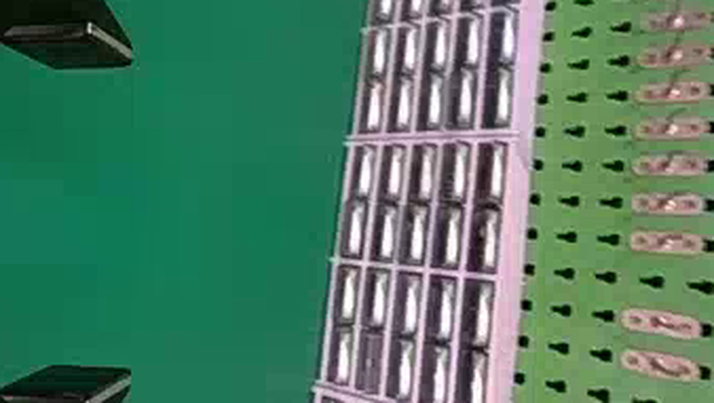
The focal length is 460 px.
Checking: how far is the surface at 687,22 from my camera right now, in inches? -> 24.1 in
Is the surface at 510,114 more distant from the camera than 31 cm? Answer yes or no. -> Yes
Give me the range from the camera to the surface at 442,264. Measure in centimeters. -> 53.9 cm
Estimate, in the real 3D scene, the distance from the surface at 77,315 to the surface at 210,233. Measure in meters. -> 0.136 m
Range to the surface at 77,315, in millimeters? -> 311 mm
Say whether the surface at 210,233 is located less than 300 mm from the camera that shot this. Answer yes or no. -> No
